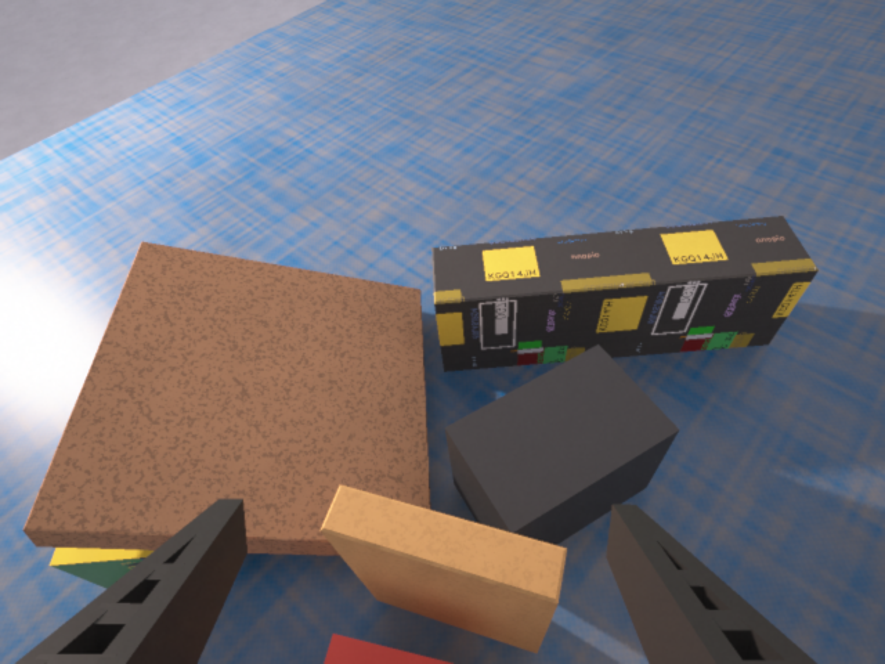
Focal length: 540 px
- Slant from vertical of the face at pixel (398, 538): 90 degrees
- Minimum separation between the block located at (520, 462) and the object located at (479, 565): 1.0 cm
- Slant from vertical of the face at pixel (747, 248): 90 degrees
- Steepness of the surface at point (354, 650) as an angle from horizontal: 0 degrees
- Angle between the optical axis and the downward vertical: 38 degrees
